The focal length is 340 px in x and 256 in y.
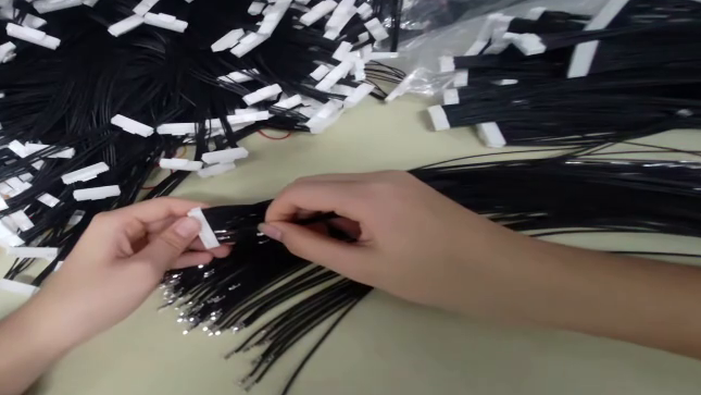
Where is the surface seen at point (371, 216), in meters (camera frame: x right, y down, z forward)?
(0.007, 0.010, 0.158)

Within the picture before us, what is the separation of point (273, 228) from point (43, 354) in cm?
13.3

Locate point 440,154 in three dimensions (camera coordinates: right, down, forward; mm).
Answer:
(58, -42, 295)

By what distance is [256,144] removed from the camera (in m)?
0.30

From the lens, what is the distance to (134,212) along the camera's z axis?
0.16m

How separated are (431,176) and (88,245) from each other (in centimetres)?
22.4

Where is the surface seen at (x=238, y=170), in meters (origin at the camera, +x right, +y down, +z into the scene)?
(-0.086, -0.028, 0.275)

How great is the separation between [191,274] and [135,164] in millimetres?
119

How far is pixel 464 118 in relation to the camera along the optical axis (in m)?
0.31

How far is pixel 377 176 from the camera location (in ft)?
0.57

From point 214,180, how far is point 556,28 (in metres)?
0.30

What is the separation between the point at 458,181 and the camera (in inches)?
10.54

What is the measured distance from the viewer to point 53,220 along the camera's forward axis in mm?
185

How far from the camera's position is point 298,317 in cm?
19.1

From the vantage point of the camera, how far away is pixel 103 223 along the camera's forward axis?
14.6 centimetres

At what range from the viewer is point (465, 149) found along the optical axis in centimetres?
30.0
